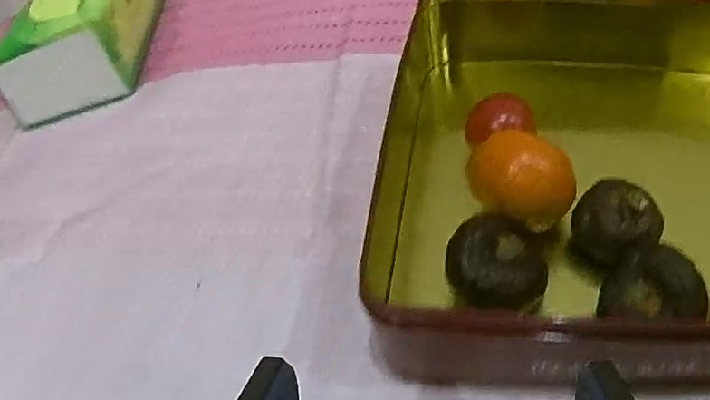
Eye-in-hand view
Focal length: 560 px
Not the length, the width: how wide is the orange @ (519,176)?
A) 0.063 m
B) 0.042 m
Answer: B)
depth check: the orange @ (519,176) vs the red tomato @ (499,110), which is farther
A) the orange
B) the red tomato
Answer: B)
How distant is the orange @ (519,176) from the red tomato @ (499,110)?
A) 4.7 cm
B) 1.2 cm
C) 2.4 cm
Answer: A)
